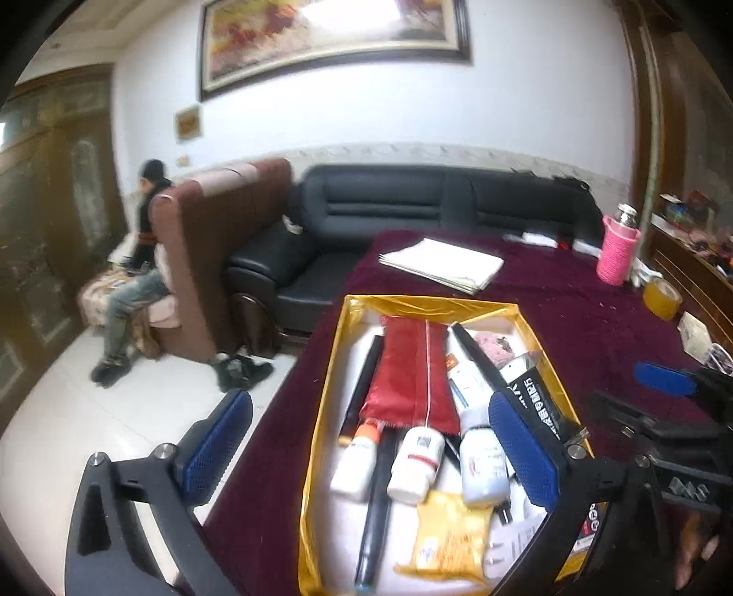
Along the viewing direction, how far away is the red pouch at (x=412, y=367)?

23.8 cm

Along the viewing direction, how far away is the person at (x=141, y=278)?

116.0 cm

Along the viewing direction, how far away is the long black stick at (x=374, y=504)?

16.0 cm

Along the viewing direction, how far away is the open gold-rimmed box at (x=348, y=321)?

30.9 cm

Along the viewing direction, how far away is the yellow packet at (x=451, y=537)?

12.7 cm

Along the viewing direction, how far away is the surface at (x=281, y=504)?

16.2 cm

